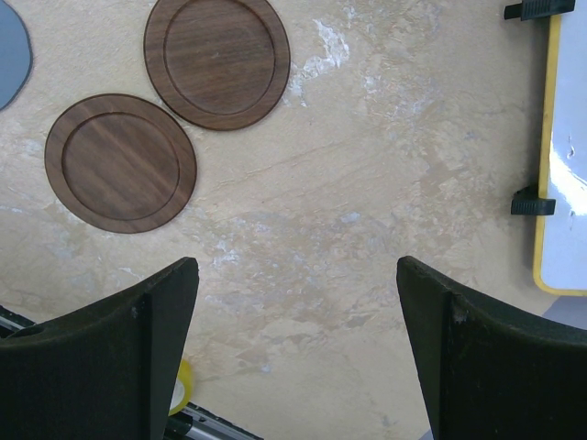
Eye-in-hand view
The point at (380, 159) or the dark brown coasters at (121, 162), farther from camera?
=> The point at (380, 159)
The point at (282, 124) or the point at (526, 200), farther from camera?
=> The point at (526, 200)
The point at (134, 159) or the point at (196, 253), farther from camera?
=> The point at (196, 253)
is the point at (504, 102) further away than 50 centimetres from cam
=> Nope
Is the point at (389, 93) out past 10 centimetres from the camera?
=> Yep
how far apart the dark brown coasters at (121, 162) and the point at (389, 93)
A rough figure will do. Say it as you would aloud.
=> Nineteen centimetres
